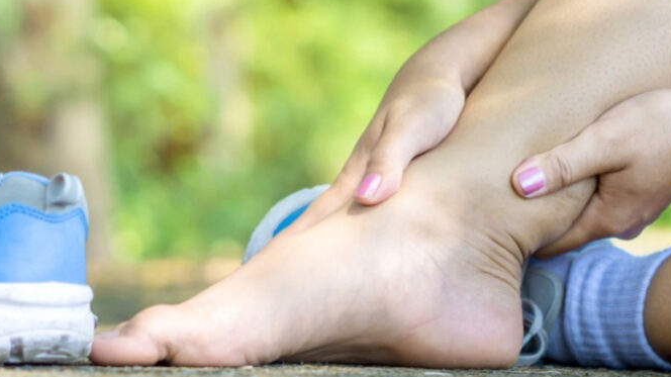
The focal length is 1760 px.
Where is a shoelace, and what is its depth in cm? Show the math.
Pixel: (533, 333)
Edges: (532, 364), (533, 300)
Apparent size = √((533 − 532)² + (364 − 300)²) = 64 px
Physical size ≈ 4.0 cm
Distance = focal length × physical size / apparent size = 1760 × 4.0 / 64 = 110.0 cm
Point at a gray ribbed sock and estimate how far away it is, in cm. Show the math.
Pixel: (604, 308)
Edges: (603, 242), (605, 366)
Apparent size = √((605 − 603)² + (366 − 242)²) = 124 px
Physical size ≈ 8.0 cm
Distance = focal length × physical size / apparent size = 1760 × 8.0 / 124 = 113.5 cm
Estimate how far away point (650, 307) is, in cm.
110.3
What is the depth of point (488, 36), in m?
1.179
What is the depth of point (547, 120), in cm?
108.4
